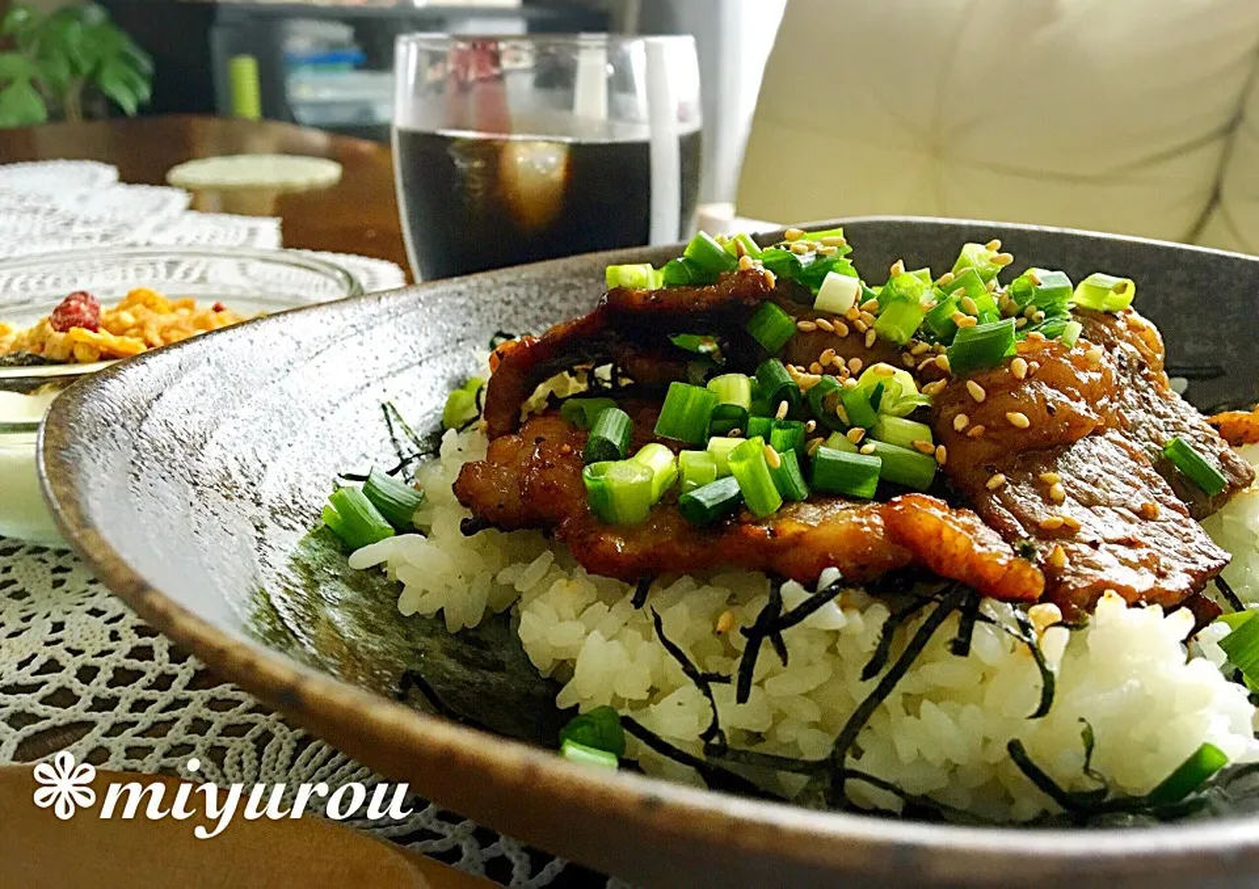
Distance of the brown liquid drink at (542, 147) from the lens?
Answer:
15.6 inches
Quick one: depth of the chopped green onion at (754, 477)?
Answer:
10.2 inches
Work out how far point (232, 407) is from the camera's viewpoint.
Answer:
11.3 inches
What's the camera depth reading for point (710, 627)?
Answer:
10.3 inches
I'd like the distance from the camera to point (588, 609).
Answer:
10.7 inches
distance from camera to point (901, 553)?
Answer:
9.8 inches
